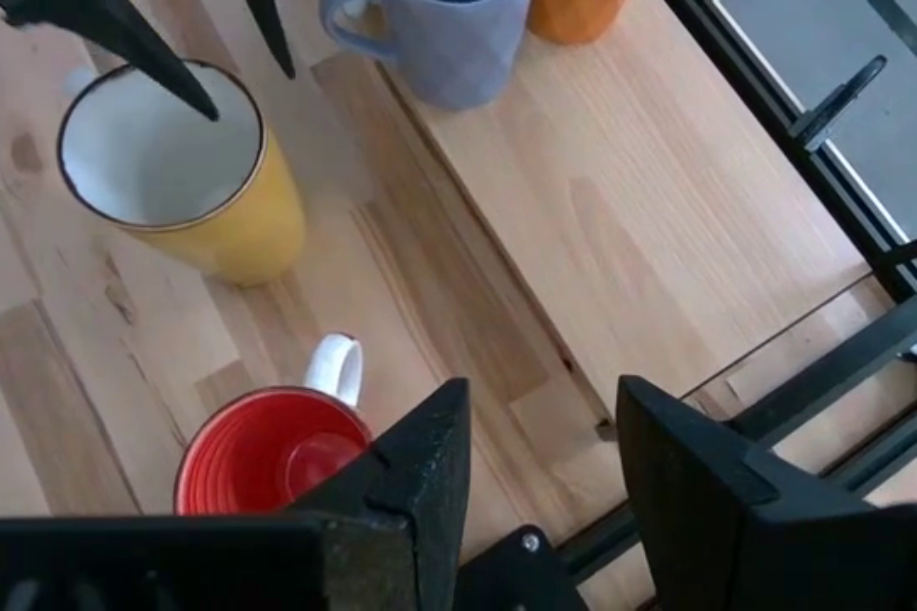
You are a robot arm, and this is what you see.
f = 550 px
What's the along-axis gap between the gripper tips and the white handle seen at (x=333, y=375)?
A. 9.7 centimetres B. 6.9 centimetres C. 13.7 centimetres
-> C
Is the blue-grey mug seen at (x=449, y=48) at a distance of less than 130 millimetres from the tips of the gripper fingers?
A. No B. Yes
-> A
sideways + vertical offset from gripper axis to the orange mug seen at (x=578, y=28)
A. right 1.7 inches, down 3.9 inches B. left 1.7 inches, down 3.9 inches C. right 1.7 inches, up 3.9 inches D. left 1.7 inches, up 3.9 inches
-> C
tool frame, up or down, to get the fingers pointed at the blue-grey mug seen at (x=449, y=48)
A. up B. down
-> A
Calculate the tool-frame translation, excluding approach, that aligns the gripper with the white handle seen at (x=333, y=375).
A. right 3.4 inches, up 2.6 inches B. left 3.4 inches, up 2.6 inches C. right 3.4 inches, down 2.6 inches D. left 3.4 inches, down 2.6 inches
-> D
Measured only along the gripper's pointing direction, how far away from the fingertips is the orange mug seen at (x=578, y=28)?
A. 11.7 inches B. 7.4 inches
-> A
